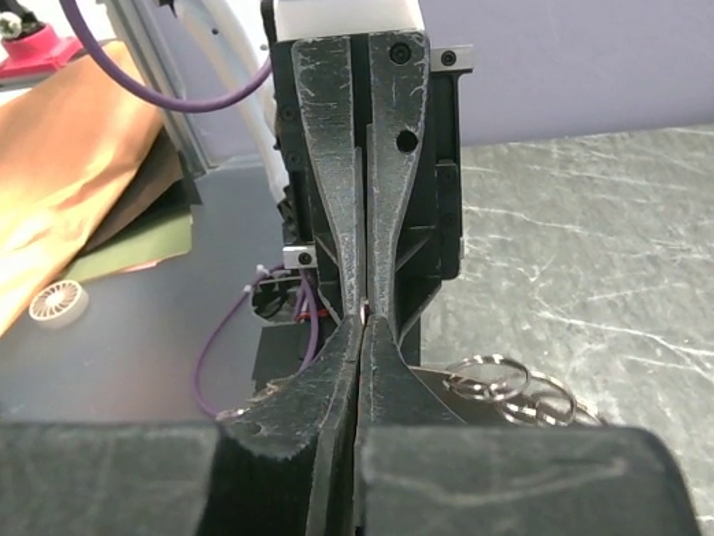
the camera and point 346,232 less than 370 mm apart? Answer in JSON.
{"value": true}

Judge whether point 402,15 lies more than 80 mm away from the camera. Answer in JSON.
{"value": true}

How much depth separates point 688,357 from point 0,192? I need it in millimetres. Answer in JSON.
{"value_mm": 291}

Depth estimate for point 692,340, please. I need it in millimetres. Answer in JSON.
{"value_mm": 473}

What's the camera depth reading for point 313,185? I need it in millimetres. Answer in JSON.
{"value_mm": 216}

Say the depth of point 226,200. I need it in millimetres. Answer in JSON.
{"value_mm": 756}

